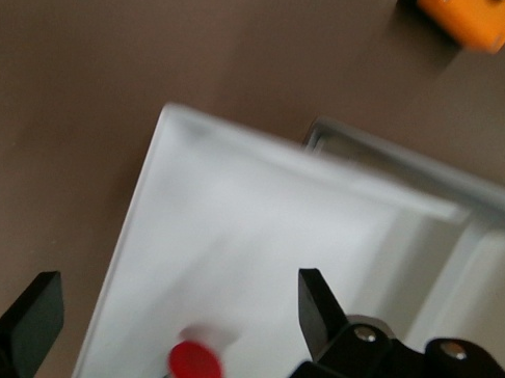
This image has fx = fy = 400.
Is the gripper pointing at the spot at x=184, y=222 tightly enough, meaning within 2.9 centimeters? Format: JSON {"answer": true}
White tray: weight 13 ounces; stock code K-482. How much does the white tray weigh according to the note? The white tray weighs 13 ounces.
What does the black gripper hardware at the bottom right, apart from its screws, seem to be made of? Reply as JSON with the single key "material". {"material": "plastic"}
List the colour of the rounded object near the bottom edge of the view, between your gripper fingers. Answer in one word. Red
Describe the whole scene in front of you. You are looking down at a brown surface with a white, shallow tray-like container on it and a greyish-rimmed container beside it. A red rounded object is near the bottom edge, and part of an orange object shows in the top right corner. Your black gripper fingers reach in from the bottom right and the left edge.
